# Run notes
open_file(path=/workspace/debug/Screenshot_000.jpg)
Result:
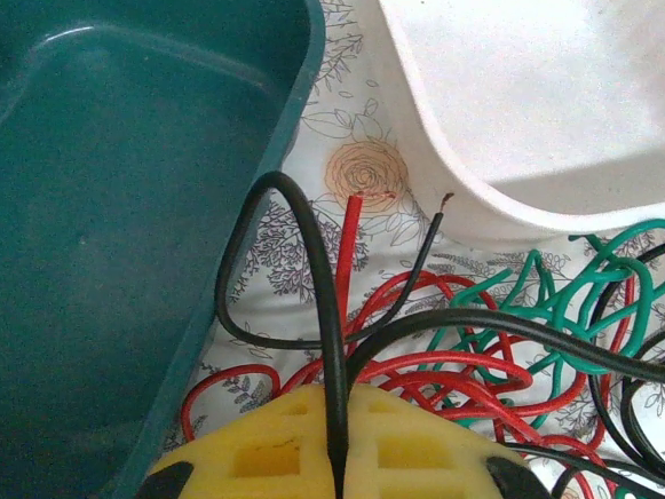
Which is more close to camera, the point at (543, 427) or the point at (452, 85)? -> point at (543, 427)
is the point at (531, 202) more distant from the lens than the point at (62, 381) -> Yep
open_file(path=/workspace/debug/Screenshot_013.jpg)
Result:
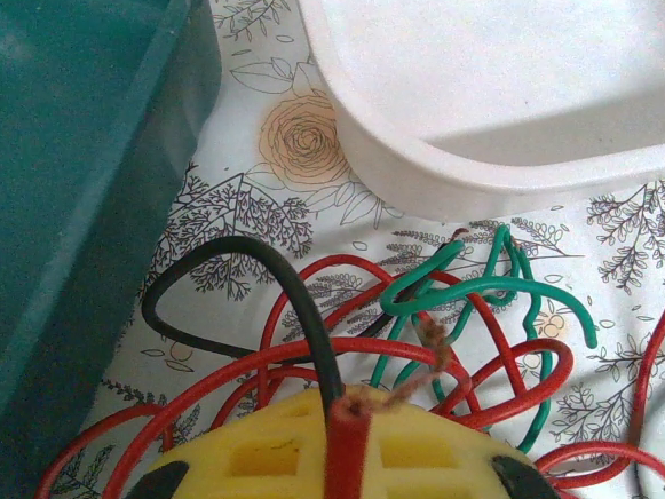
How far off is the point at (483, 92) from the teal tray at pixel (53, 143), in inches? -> 6.6
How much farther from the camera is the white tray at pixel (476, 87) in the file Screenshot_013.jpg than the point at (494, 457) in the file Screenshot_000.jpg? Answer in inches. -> 4.5
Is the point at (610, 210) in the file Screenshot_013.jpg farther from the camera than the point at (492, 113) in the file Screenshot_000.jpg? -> Nope
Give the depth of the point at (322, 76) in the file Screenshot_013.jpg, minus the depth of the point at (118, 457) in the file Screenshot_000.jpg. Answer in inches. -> -2.4
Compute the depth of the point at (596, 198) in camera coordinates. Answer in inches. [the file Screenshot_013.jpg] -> 6.6
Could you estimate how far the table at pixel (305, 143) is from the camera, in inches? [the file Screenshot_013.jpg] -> 6.8
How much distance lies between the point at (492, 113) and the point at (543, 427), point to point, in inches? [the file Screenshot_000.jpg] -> 5.9
